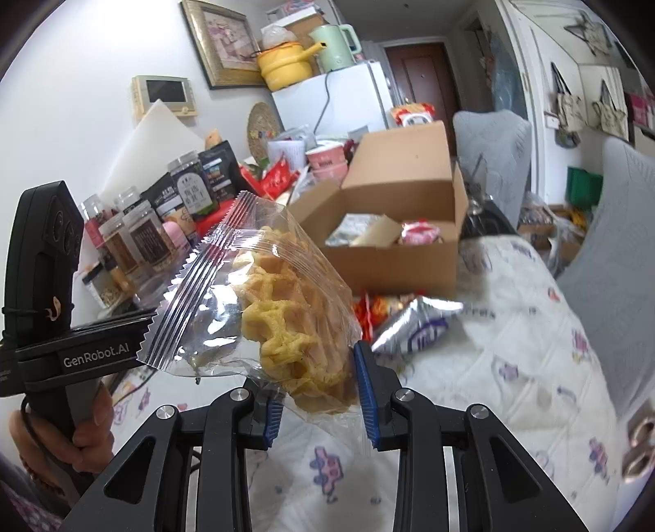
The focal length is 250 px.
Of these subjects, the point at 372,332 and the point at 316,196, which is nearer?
the point at 372,332

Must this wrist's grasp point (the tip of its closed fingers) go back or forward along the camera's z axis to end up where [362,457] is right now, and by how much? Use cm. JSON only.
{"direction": "forward", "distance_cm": 4.6}

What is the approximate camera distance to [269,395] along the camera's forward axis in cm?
8.0

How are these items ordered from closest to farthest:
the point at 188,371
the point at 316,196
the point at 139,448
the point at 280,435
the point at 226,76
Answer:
1. the point at 139,448
2. the point at 188,371
3. the point at 280,435
4. the point at 316,196
5. the point at 226,76

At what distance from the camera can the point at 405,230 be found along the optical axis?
41.8 cm

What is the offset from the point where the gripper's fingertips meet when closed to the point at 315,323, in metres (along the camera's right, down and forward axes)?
(-0.004, -0.019, -0.031)

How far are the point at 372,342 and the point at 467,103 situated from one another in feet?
12.28

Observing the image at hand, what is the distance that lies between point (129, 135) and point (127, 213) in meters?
0.26

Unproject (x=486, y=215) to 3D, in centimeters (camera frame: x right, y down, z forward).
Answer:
(33.7, -13.2, 42.8)

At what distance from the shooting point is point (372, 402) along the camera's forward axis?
0.248ft

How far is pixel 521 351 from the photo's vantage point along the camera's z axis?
192 millimetres

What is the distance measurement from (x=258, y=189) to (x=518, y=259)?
50.8 centimetres

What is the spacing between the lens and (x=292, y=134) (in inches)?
25.63

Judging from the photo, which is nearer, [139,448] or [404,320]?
[139,448]

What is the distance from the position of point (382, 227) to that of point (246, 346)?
0.35 metres

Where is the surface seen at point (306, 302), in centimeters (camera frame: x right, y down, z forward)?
(-0.6, 0.9, 10.0)

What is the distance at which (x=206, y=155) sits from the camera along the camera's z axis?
0.45 metres

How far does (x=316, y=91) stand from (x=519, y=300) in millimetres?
1078

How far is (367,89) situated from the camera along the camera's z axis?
82.4 cm

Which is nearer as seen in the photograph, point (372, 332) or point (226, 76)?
point (372, 332)

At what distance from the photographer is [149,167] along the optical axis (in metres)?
0.47

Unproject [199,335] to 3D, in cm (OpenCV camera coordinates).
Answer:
(-4.3, 2.0, 7.9)

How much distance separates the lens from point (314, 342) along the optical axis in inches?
3.54

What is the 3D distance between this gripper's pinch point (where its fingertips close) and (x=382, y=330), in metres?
0.12

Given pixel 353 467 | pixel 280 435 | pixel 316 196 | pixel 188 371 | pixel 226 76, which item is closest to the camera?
pixel 188 371

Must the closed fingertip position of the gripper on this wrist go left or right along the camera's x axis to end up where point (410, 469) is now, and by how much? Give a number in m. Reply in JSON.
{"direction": "right", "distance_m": 0.021}
